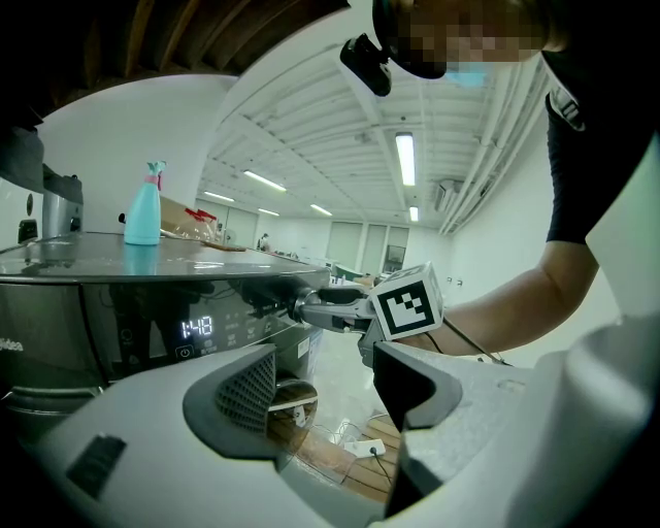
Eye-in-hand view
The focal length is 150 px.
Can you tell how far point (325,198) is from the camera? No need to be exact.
17 feet.

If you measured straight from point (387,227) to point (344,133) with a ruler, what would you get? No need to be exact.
12 feet.

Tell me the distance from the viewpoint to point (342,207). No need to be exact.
17 feet.

